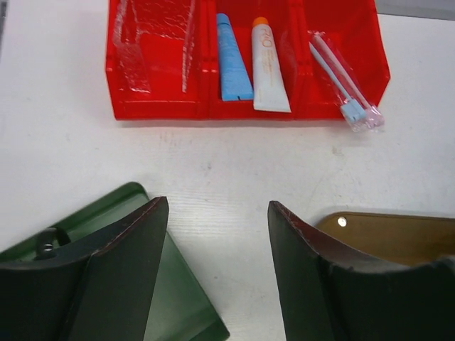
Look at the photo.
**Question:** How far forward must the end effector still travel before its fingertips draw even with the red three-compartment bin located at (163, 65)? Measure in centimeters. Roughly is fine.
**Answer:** 30 centimeters

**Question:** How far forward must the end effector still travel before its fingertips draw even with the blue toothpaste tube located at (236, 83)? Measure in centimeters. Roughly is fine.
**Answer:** 25 centimeters

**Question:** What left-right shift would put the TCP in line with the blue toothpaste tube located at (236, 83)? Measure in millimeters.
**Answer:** right by 15 millimeters

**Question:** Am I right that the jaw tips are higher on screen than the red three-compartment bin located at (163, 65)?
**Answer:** no

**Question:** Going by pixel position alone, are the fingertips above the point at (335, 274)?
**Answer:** yes

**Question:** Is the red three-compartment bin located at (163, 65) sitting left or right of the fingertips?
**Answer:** left

